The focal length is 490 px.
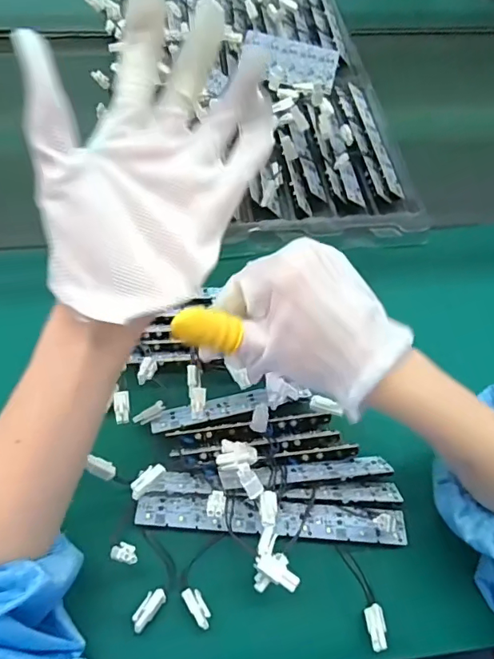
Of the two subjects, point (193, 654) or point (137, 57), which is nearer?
point (137, 57)

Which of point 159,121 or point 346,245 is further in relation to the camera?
point 346,245

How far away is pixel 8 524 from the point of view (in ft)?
0.855

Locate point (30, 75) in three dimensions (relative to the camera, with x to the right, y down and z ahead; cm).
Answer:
(-9.7, -11.4, 22.1)

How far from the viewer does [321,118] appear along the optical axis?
1.893ft

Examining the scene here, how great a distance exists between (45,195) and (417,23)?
79.2cm

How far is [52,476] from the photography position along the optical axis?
26.8 centimetres

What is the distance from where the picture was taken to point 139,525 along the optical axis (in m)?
0.351

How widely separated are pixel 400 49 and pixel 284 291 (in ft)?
2.460

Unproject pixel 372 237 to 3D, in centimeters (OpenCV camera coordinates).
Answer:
(12.5, -9.1, 49.1)

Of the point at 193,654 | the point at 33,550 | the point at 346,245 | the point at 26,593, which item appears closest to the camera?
the point at 26,593

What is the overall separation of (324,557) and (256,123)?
29.8 centimetres

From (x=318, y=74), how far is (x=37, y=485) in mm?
569

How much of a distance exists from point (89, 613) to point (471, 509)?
0.256 metres

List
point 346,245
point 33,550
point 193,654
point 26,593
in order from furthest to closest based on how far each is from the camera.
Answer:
point 346,245 > point 193,654 > point 33,550 > point 26,593

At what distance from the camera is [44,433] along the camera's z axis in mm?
261

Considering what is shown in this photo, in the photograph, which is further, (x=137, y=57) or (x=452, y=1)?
(x=452, y=1)

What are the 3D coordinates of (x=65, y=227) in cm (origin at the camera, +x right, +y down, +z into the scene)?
(-8.7, -4.9, 23.6)

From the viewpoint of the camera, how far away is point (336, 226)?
0.486 meters

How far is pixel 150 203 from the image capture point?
10.25 inches

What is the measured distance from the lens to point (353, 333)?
252mm

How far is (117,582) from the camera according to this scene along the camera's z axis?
335 mm
